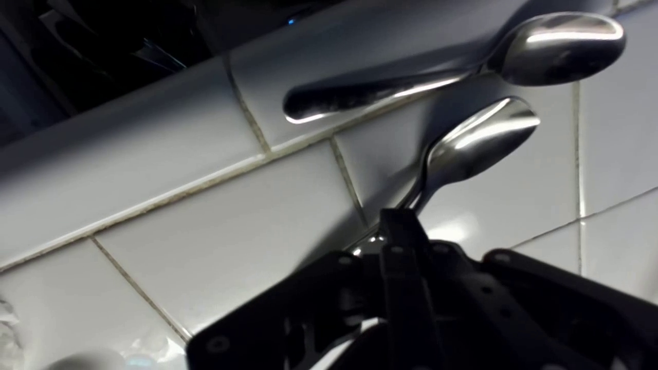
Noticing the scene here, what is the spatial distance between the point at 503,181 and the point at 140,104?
169 millimetres

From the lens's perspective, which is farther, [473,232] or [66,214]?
[473,232]

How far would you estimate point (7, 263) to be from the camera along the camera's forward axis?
16.1 centimetres

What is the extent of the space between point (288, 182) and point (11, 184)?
106 mm

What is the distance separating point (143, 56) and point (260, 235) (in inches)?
6.72

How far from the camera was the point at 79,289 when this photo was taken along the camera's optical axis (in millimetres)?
175

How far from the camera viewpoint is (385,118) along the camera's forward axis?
0.531 feet

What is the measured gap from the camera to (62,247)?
16.3cm

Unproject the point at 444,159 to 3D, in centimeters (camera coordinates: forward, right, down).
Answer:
(17.0, 5.1, -1.3)

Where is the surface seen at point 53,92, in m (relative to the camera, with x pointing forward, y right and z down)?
(0.262, -0.193, -0.066)

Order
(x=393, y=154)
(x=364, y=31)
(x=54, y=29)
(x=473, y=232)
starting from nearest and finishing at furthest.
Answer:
(x=364, y=31), (x=393, y=154), (x=473, y=232), (x=54, y=29)

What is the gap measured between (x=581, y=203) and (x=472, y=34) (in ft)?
0.403

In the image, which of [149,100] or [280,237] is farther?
[280,237]

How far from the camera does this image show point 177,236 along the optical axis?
17.0 cm

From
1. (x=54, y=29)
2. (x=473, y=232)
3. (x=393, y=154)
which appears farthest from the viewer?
(x=54, y=29)

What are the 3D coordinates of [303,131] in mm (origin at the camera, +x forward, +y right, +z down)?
(156, -12, -24)

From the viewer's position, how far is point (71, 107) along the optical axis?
10.62 inches

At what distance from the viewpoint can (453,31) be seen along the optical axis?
14.6cm

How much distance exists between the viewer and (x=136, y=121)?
5.64 inches

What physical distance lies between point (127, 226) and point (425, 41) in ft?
0.480

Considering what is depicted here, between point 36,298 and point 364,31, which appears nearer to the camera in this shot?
point 364,31

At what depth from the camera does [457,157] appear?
0.169m
